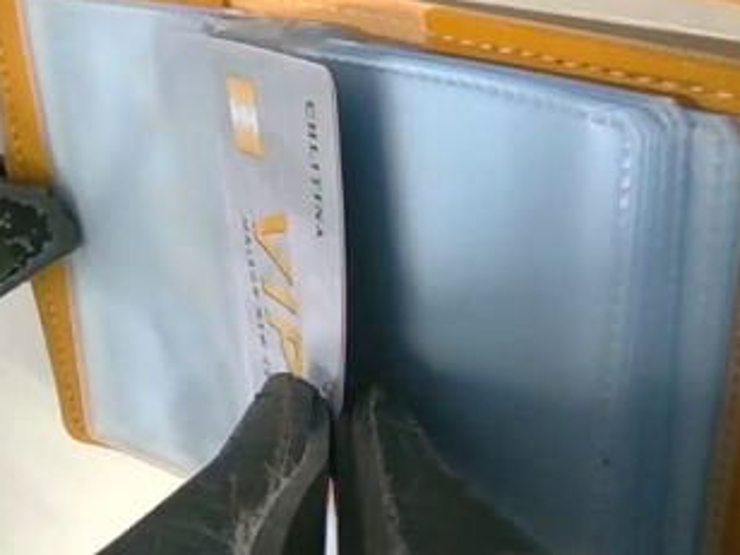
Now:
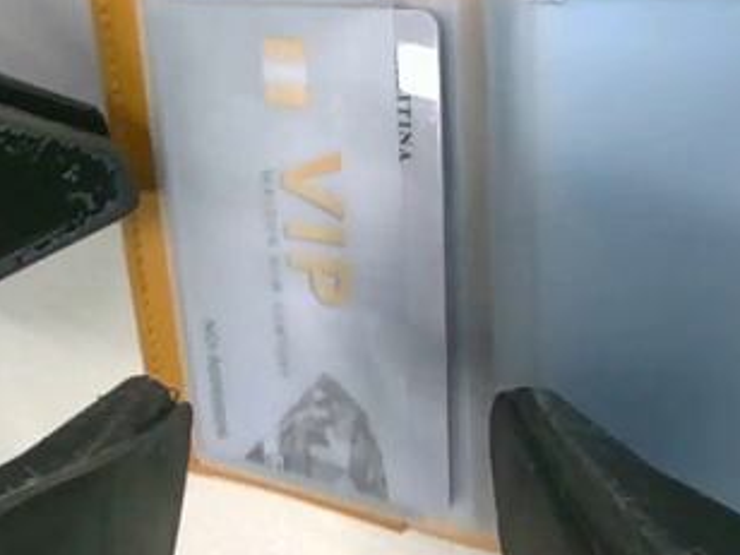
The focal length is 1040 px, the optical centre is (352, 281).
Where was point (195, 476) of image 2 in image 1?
hidden
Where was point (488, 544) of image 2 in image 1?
out of view
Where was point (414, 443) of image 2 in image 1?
hidden
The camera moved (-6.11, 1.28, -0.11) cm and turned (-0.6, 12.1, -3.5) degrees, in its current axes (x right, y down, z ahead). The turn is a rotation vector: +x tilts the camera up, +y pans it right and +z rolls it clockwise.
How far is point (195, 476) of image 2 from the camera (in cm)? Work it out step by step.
Match in image 1: hidden, so can't triangulate
Depth: about 22.7 cm
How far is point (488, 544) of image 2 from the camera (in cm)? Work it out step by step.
Match in image 1: out of view, so can't triangulate
Depth: about 18.1 cm
